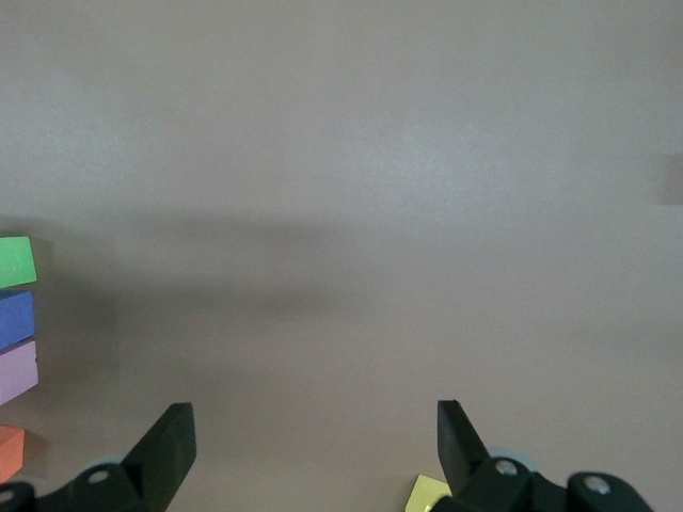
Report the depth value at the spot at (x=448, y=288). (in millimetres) 519 mm.
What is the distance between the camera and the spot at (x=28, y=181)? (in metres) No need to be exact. 0.51 m.
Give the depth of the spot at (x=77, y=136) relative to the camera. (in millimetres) 504 mm.
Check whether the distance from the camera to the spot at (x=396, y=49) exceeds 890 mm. No.
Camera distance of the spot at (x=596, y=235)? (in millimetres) 503 mm.
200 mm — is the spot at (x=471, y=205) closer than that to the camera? No.
